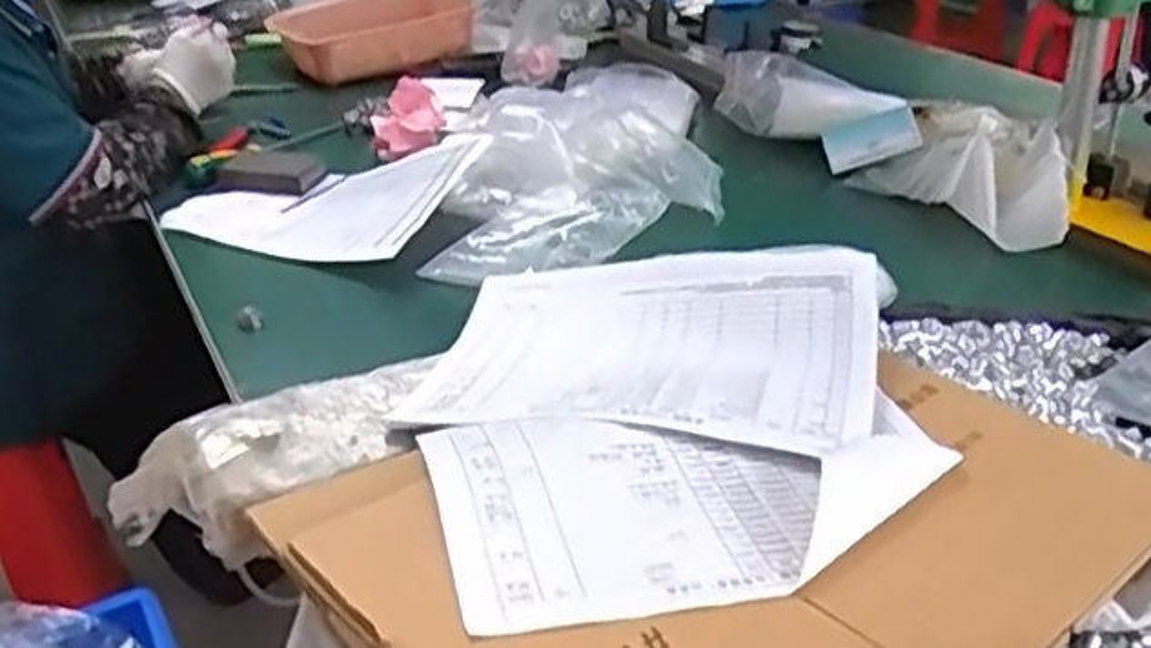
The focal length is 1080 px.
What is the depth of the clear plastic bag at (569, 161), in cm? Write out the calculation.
Endpoints: (416, 271), (722, 195)
Real size: about 30.7 cm
Size in pixels = sqrt((722 - 416)^2 + (271 - 195)^2) = 315 px
Distance from the camera = focal length * real size / size in pixels = 1080 * 30.7 / 315 = 105.3 cm
